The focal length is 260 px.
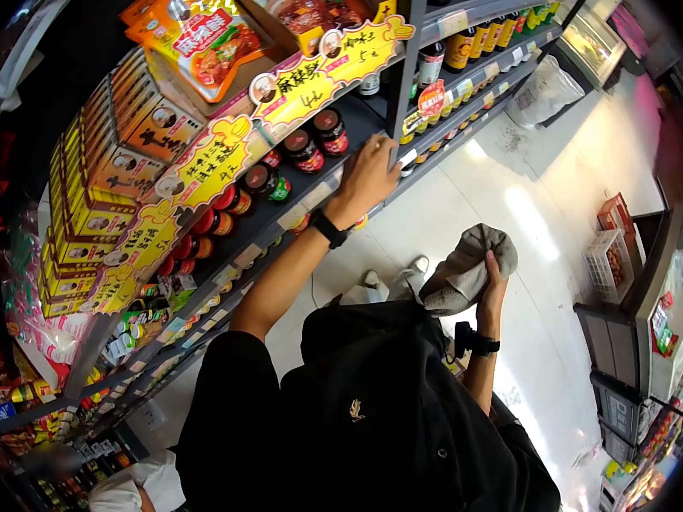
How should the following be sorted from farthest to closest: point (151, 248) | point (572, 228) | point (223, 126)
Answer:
point (572, 228) > point (151, 248) > point (223, 126)

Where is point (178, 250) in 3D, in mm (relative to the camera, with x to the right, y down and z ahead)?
(-355, -13, 494)

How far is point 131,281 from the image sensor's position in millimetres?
307

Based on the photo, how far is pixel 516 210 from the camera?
1.388 m

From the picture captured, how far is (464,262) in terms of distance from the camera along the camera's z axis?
474mm

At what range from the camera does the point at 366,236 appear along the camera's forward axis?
1459mm

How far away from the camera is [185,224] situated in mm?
308

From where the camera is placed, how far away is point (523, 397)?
4.608 feet

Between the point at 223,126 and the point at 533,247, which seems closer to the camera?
the point at 223,126

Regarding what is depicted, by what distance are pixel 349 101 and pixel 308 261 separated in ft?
1.548

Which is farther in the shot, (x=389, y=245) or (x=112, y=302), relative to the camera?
(x=389, y=245)

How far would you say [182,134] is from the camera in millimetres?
208

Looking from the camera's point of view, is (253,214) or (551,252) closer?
(253,214)

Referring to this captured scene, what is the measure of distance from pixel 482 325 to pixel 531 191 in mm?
1471

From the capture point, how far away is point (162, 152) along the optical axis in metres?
0.206

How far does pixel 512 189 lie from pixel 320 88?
5.293 feet

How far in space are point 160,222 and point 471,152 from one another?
170.0cm

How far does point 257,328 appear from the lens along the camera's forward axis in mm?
360

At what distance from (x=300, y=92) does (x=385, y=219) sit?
1.222 metres

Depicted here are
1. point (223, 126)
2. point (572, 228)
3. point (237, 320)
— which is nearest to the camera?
point (223, 126)

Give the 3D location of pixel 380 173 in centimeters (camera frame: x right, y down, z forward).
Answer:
(6.0, -12.6, 38.5)

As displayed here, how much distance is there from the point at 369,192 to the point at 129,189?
1.059ft

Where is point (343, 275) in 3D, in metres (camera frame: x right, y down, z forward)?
(0.010, 0.109, 1.464)
